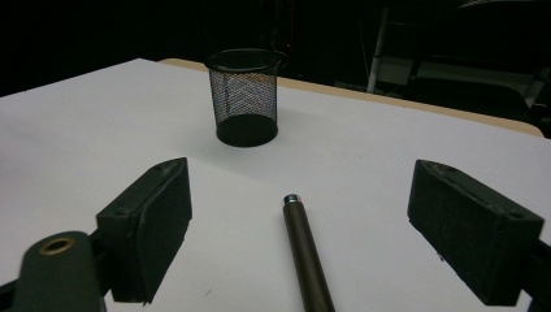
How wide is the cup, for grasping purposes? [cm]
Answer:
About 7.5 cm
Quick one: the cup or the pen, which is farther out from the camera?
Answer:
The cup
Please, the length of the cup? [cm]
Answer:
About 12.7 cm
